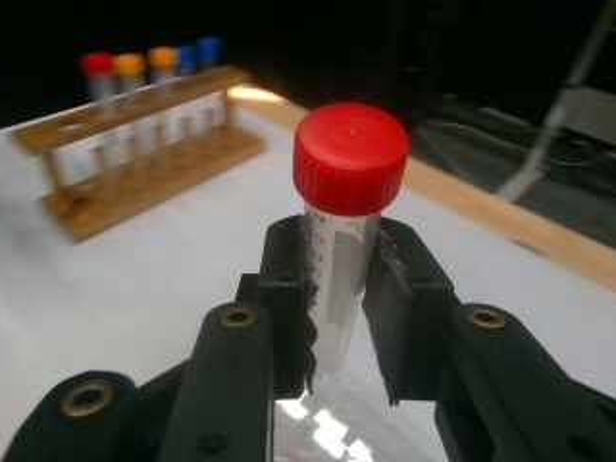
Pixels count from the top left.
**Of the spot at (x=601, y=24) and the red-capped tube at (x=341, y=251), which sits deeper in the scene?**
The spot at (x=601, y=24) is further away.

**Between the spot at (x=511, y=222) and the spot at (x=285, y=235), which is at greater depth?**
I'd go with the spot at (x=511, y=222).

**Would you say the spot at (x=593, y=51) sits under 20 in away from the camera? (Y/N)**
N.

